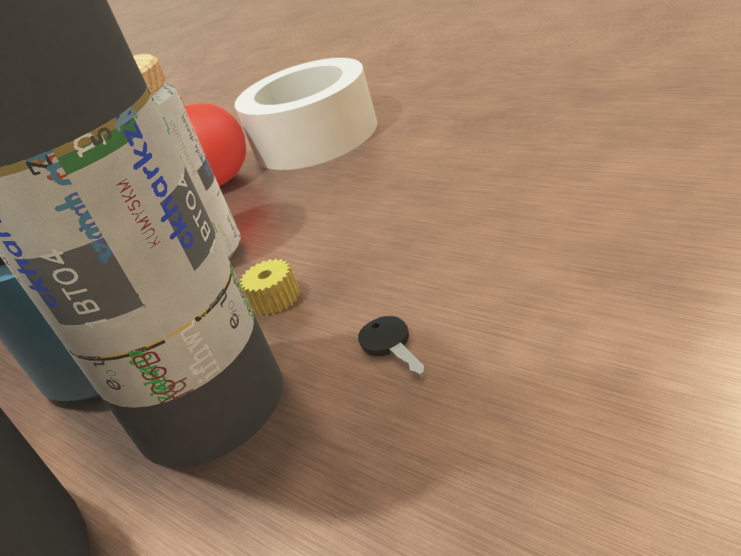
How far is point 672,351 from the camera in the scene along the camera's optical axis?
0.270 meters

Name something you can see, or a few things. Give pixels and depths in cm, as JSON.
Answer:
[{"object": "gear", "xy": [270, 287], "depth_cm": 35.5}]

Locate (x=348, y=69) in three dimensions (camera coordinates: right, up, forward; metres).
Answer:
(-0.018, 0.170, 0.529)

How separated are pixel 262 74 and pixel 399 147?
326 mm

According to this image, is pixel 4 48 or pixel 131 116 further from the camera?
pixel 131 116

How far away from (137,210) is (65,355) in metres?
0.132

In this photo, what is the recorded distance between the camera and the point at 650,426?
0.802 feet

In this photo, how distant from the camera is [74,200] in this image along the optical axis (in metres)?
0.214

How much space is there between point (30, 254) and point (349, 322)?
162 millimetres

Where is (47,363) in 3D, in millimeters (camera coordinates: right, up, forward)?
(-161, -43, 324)

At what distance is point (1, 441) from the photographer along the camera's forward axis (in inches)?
9.04

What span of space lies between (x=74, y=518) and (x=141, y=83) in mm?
175

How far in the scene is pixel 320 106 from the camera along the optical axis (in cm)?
48.9

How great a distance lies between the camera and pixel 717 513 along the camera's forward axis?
21.2cm

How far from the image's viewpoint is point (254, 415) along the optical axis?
29.1cm

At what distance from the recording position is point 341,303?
356 millimetres

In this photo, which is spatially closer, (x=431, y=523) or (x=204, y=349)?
(x=431, y=523)

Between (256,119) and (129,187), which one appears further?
(256,119)
